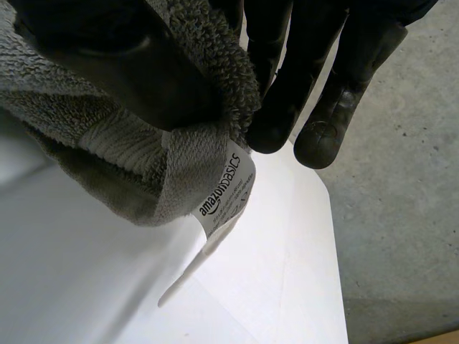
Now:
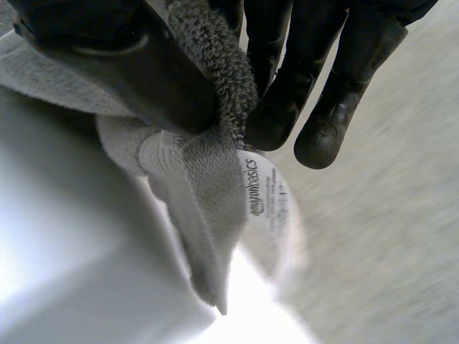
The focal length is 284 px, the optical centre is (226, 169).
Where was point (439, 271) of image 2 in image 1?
[422, 98]
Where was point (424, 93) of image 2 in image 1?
out of view
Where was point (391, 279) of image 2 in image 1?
[380, 111]
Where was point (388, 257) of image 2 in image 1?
[380, 91]
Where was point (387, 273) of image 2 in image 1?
[378, 105]
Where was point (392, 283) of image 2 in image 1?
[381, 114]
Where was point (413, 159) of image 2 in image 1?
out of view
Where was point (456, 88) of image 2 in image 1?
out of view
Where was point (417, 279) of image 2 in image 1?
[402, 107]
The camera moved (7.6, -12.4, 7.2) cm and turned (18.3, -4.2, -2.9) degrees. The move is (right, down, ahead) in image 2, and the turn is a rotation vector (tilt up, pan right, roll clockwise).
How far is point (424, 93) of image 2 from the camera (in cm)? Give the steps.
Match in image 1: out of view, so can't triangulate
Depth by eye ≈ 49.6 cm
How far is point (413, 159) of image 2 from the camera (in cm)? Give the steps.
Match in image 1: out of view, so can't triangulate
Depth by eye ≈ 50.9 cm
